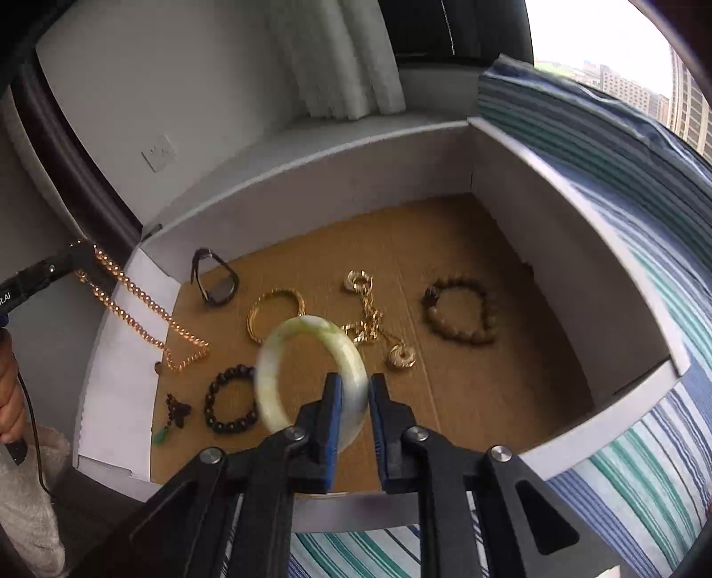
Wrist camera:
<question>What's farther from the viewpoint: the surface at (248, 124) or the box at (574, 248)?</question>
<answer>surface at (248, 124)</answer>
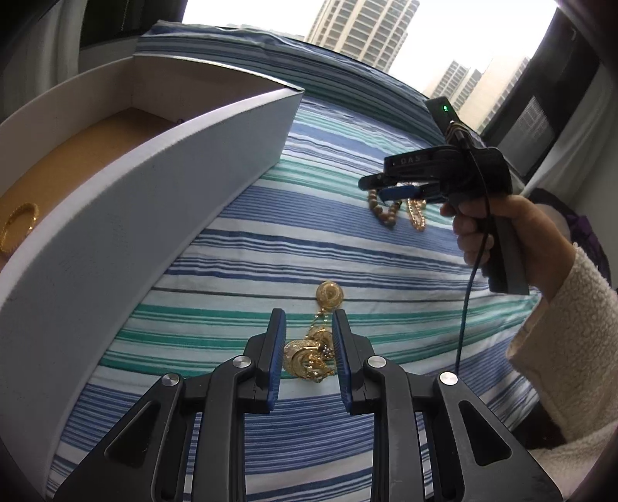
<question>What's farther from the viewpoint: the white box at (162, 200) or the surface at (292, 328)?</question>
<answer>surface at (292, 328)</answer>
